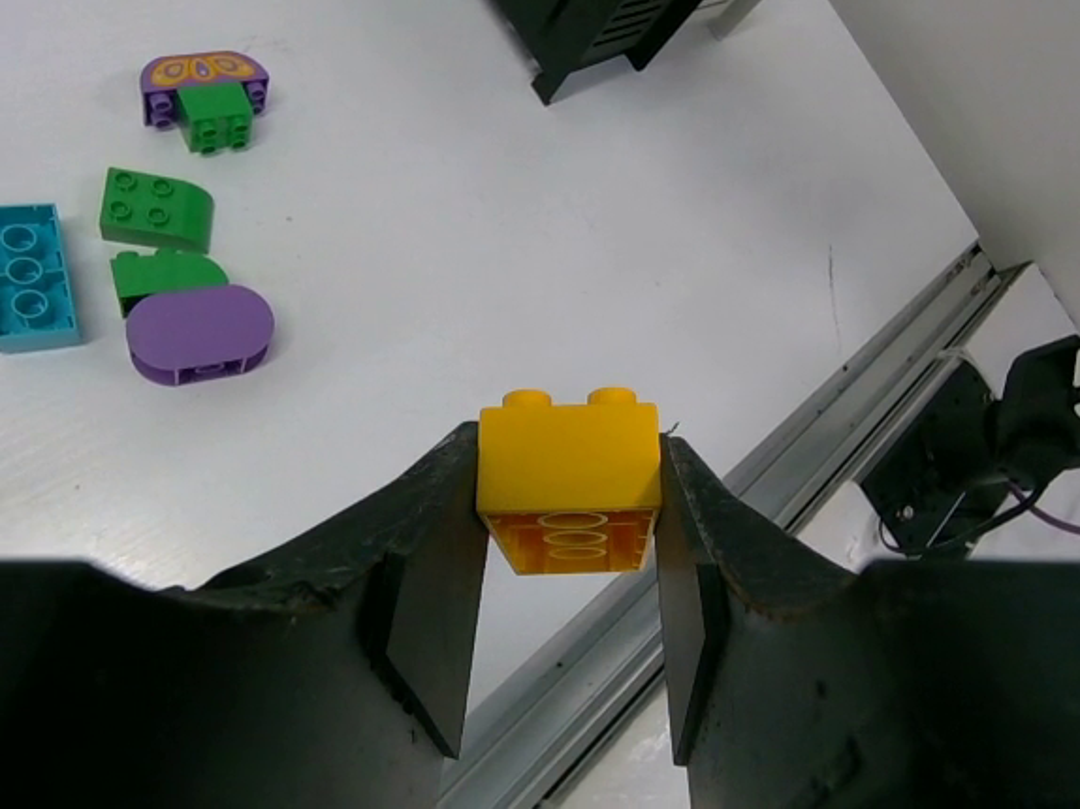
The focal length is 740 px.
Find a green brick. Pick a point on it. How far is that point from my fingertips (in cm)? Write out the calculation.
Where the fingertips would meet: at (571, 447), depth ≈ 14.9 cm
Green brick: at (215, 111), depth ≈ 37.9 cm
Ahead = object depth − fingertip depth = 37.9 − 14.9 = 23.0 cm
Right of the fingertips ≈ -19.4 cm
Down from the fingertips ≈ -14.7 cm
Distance = √(ahead² + right² + down²) = √(23.0² + (-19.4)² + (-14.7)²) = 33.5 cm
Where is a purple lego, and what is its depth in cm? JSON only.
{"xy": [198, 333], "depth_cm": 34.5}
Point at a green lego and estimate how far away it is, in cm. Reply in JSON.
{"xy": [153, 211], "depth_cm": 36.1}
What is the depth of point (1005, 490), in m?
0.617
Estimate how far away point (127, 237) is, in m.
0.364
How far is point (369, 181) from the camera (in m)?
0.443
